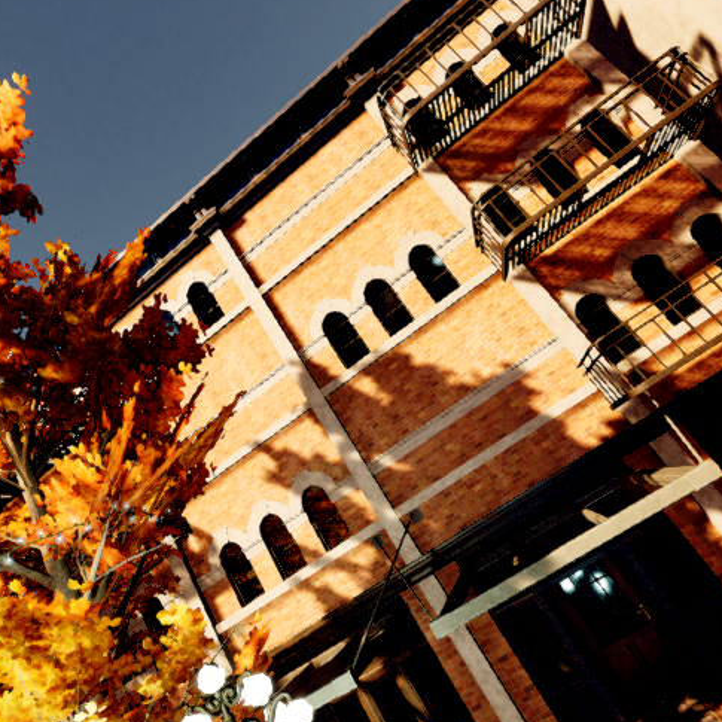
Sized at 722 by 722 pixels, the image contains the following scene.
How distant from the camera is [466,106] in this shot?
8460 mm

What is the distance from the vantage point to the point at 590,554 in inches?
276

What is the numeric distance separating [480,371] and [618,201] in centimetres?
342

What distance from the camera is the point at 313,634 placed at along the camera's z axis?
7674 millimetres

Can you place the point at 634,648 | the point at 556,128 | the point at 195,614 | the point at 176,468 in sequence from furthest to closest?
1. the point at 556,128
2. the point at 634,648
3. the point at 176,468
4. the point at 195,614

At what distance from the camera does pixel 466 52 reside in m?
9.42

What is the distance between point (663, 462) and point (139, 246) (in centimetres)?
792

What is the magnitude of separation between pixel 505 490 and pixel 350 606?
3.16 m

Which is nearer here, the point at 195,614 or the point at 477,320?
the point at 195,614

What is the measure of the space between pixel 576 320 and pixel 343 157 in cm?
543

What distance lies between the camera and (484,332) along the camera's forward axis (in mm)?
8105

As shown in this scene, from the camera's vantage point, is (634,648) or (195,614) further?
(634,648)

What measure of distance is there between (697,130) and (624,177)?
1.25 meters

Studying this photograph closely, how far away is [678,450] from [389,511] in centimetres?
428

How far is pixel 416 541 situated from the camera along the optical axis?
7.61m

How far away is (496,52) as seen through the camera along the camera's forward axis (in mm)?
9232

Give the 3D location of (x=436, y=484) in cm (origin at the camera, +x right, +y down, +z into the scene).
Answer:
(124, 204, 765)

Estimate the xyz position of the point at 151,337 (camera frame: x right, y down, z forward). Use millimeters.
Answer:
(-3049, -323, 6886)

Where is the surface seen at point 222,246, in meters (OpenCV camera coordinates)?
(-2.85, -2.31, 9.95)

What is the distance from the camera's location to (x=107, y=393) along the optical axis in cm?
584

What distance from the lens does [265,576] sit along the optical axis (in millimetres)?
8209

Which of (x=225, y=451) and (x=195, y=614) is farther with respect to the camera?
(x=225, y=451)

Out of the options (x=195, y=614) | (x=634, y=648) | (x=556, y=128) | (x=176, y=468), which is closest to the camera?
(x=195, y=614)
